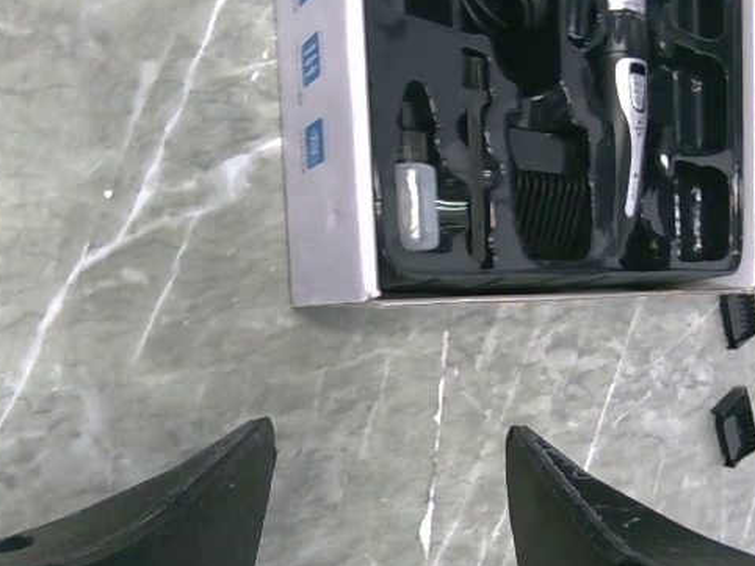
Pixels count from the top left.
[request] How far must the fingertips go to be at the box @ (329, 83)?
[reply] 129 mm
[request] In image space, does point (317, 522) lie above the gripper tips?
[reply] no
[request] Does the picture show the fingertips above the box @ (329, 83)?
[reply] no
